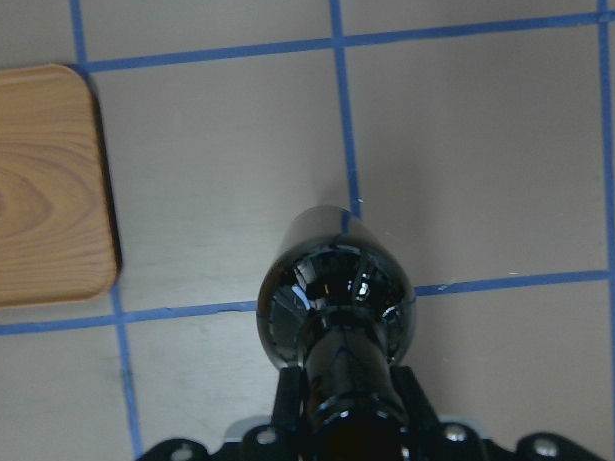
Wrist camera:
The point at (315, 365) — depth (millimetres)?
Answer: 151
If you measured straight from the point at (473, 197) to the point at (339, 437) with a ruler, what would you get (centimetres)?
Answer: 36.4
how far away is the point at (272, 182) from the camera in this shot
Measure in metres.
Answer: 0.442
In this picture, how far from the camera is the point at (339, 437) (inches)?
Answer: 4.7
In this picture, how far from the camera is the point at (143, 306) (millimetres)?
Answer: 456
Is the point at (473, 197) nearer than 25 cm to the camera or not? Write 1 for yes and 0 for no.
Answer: 0
